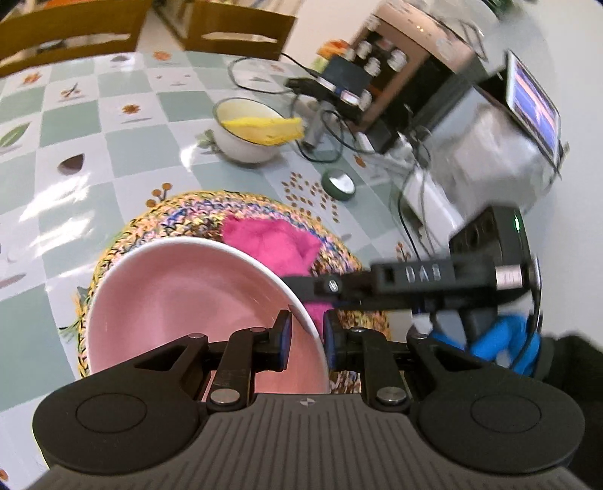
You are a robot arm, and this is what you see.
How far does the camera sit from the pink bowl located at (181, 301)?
16 cm
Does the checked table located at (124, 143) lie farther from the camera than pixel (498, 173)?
No
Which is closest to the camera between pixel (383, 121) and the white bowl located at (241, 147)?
The white bowl located at (241, 147)
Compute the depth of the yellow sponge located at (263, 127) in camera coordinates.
32 cm
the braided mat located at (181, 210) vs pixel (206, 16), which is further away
Pixel (206, 16)
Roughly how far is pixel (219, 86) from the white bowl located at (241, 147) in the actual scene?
26 cm
